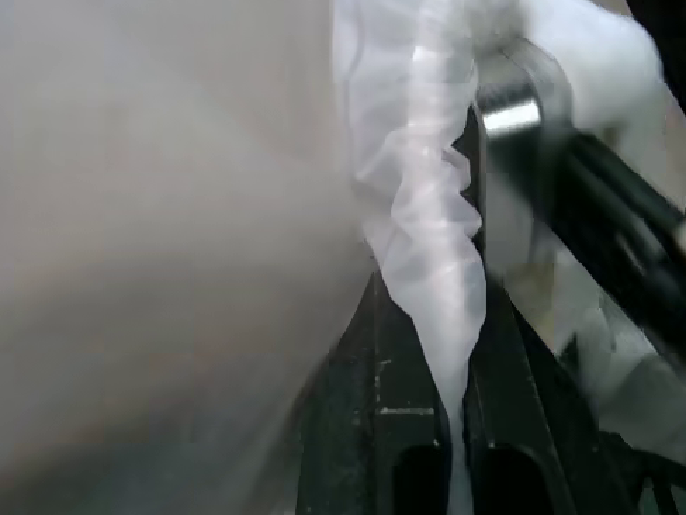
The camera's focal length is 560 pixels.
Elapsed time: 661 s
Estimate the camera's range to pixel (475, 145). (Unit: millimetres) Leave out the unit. 81
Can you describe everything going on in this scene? Two dark gripper fingers are pinching a crumpled, translucent white material that looks like thin plastic. A blurry pale surface fills the left side. On the right there is a shiny metal piece with a black rod-like part, along with more whitish material.
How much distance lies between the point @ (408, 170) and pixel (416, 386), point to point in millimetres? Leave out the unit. 28
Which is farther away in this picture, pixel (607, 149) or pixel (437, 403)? pixel (607, 149)
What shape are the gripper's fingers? Tapered, narrowing toward the tips
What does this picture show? It shows a close view of black gripper fingers holding a wrinkled, whitish sheet of what looks like thin plastic.
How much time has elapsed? The elapsed time is 661 seconds.
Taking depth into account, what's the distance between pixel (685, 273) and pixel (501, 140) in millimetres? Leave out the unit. 32
